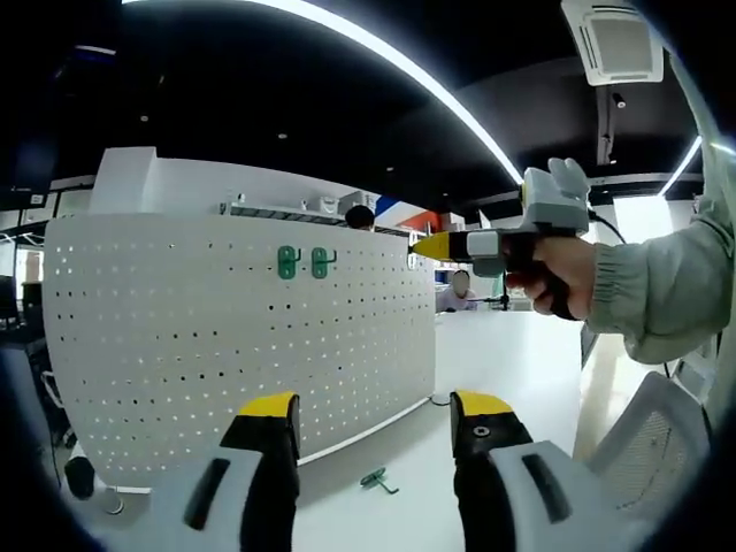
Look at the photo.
Input: Report the point-to-point distance between the spot at pixel (177,201) and the spot at pixel (240,257). In cm, please. Return JSON.
Output: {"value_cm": 266.2}
Input: Ranking the spot at pixel (177,201) and the spot at pixel (276,182) by distance from the camera, which comes out farther? Return JSON.
Output: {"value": "spot at pixel (276,182)"}
Input: in the picture how much farther away the spot at pixel (214,174) is than the spot at pixel (473,418)
In cm, please. Return JSON.
Output: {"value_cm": 208.6}
Input: distance from camera to the spot at pixel (240,257) (cm)? Return JSON.
Output: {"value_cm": 26.4}
Input: how far away is the spot at pixel (416,315) from the spot at pixel (276,182)
In cm, please. Return JSON.
Output: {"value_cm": 289.2}
